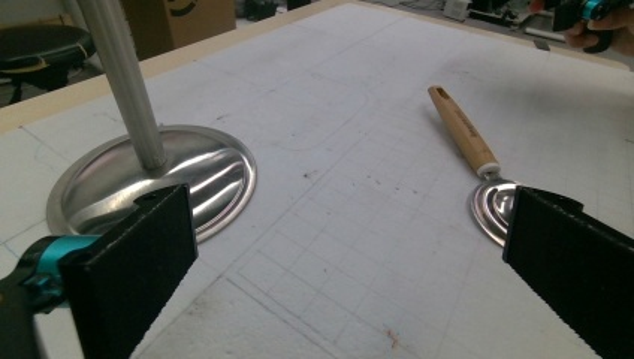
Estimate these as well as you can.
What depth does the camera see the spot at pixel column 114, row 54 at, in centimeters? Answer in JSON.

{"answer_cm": 18.3}

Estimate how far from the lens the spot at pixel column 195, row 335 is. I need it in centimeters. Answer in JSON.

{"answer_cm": 17.1}

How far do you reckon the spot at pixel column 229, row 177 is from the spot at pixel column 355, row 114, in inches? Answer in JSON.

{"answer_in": 6.2}

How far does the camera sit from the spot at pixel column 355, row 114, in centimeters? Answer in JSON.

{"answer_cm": 34.6}

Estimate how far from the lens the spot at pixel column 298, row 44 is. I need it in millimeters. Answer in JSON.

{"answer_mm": 484}

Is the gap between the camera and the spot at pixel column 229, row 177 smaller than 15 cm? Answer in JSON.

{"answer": false}

